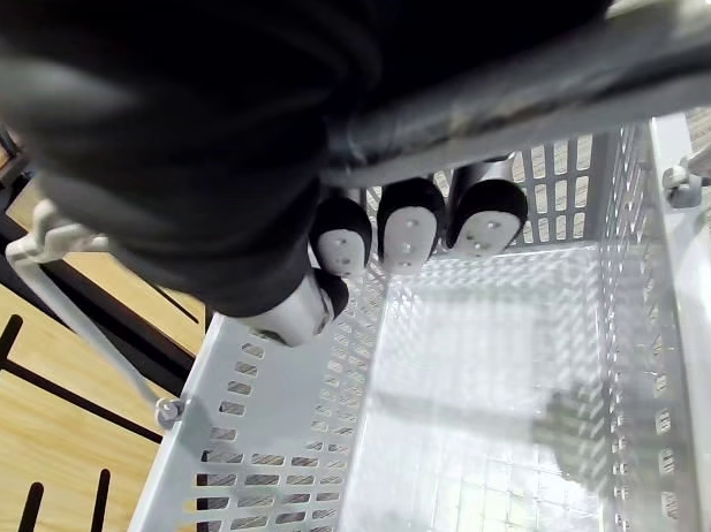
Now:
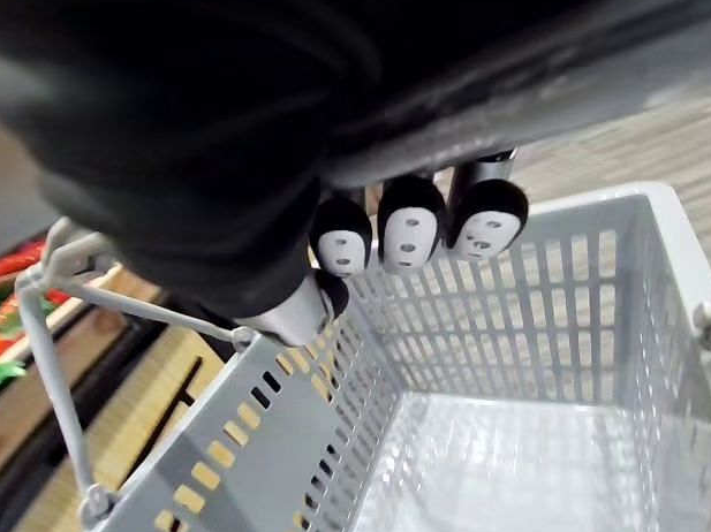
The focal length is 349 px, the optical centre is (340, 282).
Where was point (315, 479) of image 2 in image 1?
hidden
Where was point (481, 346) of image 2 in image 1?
hidden
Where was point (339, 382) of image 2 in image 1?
hidden
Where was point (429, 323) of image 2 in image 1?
hidden
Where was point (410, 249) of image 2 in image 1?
on the gripper
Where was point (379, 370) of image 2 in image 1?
hidden
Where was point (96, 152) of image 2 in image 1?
on the gripper
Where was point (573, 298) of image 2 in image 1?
hidden
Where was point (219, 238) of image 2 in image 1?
on the gripper
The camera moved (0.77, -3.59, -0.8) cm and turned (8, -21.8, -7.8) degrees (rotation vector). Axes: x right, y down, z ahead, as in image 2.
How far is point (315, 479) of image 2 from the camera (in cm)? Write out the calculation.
In image 1: hidden, so can't triangulate
Depth ≈ 28.8 cm
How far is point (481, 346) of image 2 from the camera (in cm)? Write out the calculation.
In image 1: hidden, so can't triangulate
Depth ≈ 30.9 cm
